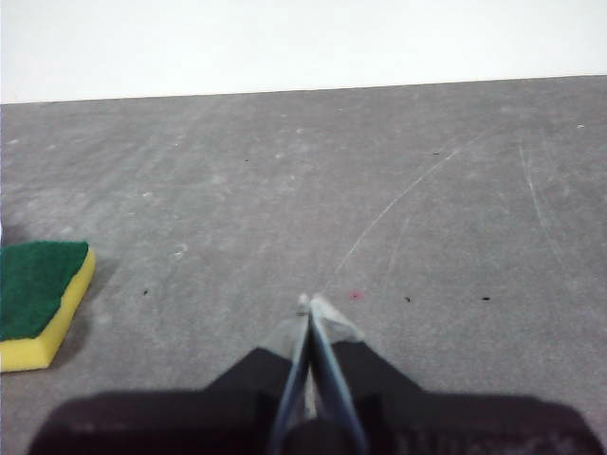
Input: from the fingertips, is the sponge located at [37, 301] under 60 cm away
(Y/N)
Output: Y
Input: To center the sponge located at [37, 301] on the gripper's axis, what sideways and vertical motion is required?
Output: left 17.7 cm, down 7.5 cm
